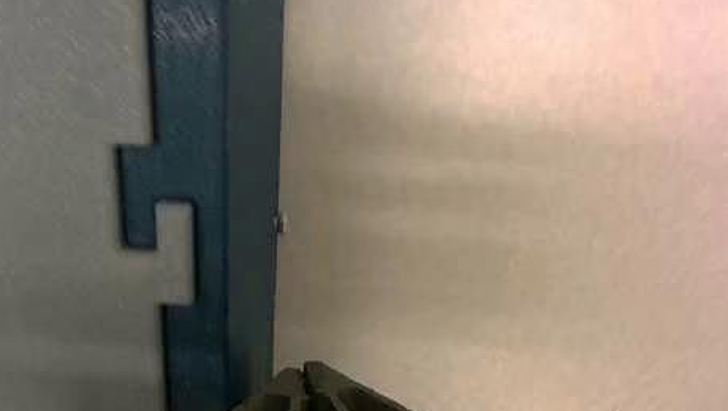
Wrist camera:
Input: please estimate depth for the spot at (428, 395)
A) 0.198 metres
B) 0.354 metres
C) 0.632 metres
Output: A) 0.198 metres
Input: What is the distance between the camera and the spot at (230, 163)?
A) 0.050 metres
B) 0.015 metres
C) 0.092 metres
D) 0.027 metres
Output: C) 0.092 metres
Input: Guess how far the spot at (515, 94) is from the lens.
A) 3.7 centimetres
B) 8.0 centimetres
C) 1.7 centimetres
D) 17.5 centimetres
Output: D) 17.5 centimetres
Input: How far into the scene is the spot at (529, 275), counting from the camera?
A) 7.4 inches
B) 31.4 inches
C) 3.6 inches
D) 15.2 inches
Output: A) 7.4 inches
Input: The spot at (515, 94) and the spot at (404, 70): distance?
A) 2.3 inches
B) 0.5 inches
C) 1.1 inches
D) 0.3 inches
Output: C) 1.1 inches
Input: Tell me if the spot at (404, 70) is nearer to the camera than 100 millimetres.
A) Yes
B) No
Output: B) No
